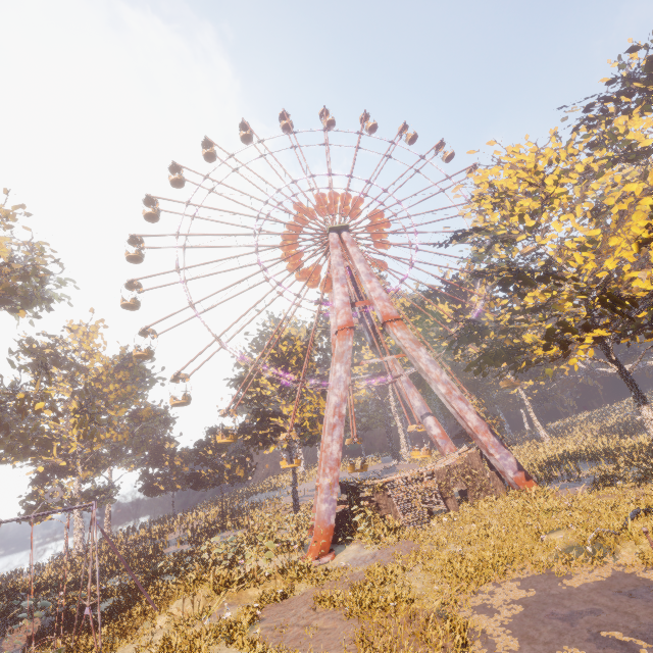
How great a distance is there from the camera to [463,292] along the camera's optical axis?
5238cm

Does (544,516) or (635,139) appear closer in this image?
(544,516)

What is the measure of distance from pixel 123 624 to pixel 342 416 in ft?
54.7

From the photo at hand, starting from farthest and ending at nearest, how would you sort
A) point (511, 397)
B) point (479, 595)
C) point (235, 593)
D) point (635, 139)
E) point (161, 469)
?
point (511, 397) → point (161, 469) → point (635, 139) → point (235, 593) → point (479, 595)

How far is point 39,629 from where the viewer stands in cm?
1936

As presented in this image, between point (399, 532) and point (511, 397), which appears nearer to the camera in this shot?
point (399, 532)

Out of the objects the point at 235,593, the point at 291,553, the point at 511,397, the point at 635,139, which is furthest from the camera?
the point at 511,397

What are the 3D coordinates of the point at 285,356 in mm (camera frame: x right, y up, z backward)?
(-4948, -3604, -39094)

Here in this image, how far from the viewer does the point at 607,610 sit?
9586mm

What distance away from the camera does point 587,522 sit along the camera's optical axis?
14.4 m

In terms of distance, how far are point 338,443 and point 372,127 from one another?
41.0 meters

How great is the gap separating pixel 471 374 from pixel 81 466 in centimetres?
6106

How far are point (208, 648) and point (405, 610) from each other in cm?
679

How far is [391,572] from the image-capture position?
48.1 ft

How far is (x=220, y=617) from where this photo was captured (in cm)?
1340

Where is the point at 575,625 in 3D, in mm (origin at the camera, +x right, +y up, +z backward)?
(7062, -8477, -9242)

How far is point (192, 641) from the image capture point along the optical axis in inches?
443

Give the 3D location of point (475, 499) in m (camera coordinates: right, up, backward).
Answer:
(11.21, -12.97, -24.48)

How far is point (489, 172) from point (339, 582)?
2272cm

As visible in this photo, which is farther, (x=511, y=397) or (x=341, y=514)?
(x=511, y=397)

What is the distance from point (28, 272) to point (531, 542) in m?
46.3

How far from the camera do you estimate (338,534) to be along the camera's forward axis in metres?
23.0

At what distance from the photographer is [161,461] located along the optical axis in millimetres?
48781
